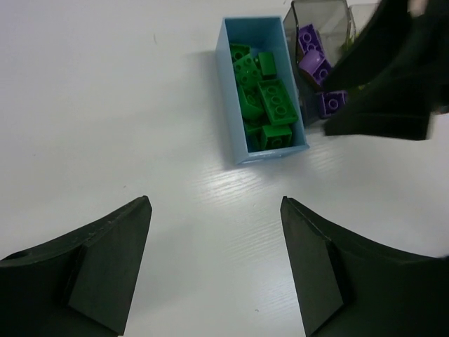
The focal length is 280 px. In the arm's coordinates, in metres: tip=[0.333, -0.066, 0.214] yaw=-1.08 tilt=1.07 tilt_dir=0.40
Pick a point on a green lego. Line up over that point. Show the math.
Green lego: at (279, 108)
Where the gripper would land: (193, 213)
Gap right in the picture ≈ 0.096 m
Gap up in the picture ≈ 0.122 m
Picture right, in the arm's axes = (cos(yaw), sin(yaw)) = (cos(-1.08), sin(-1.08)) = (0.471, -0.882)
Picture up, in the arm's axes = (-sin(yaw), cos(yaw)) = (0.882, 0.471)
Move = gap right * picture right + gap up * picture up = 0.096 * (0.471, -0.882) + 0.122 * (0.882, 0.471) = (0.153, -0.027) m
Goal = tip + move = (0.333, -0.066) + (0.153, -0.027) = (0.486, -0.093) m
Distance to move = sqrt(0.153^2 + (-0.027)^2) = 0.155 m
Lined up before the move (within 0.02 m)? 0.155 >= 0.02, so no
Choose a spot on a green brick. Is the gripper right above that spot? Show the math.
Green brick: at (264, 61)
Where the gripper would land: (193, 213)
Gap right in the picture ≈ 0.085 m
Gap up in the picture ≈ 0.195 m
Picture right, in the arm's axes = (cos(yaw), sin(yaw)) = (cos(-1.08), sin(-1.08)) = (0.471, -0.882)
Picture up, in the arm's axes = (-sin(yaw), cos(yaw)) = (0.882, 0.471)
Move = gap right * picture right + gap up * picture up = 0.085 * (0.471, -0.882) + 0.195 * (0.882, 0.471) = (0.212, 0.017) m
Goal = tip + move = (0.333, -0.066) + (0.212, 0.017) = (0.545, -0.049) m
Distance to move = sqrt(0.212^2 + 0.017^2) = 0.213 m
Lined up (within 0.02 m)? 0.213 >= 0.02, so no
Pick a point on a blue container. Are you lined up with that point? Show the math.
Blue container: at (262, 33)
Where the gripper would land: (193, 213)
Gap right in the picture ≈ 0.083 m
Gap up in the picture ≈ 0.231 m
Picture right, in the arm's axes = (cos(yaw), sin(yaw)) = (cos(-1.08), sin(-1.08)) = (0.471, -0.882)
Picture up, in the arm's axes = (-sin(yaw), cos(yaw)) = (0.882, 0.471)
Move = gap right * picture right + gap up * picture up = 0.083 * (0.471, -0.882) + 0.231 * (0.882, 0.471) = (0.243, 0.036) m
Goal = tip + move = (0.333, -0.066) + (0.243, 0.036) = (0.576, -0.030) m
Distance to move = sqrt(0.243^2 + 0.036^2) = 0.246 m
Lined up (within 0.02 m)? 0.246 >= 0.02, so no
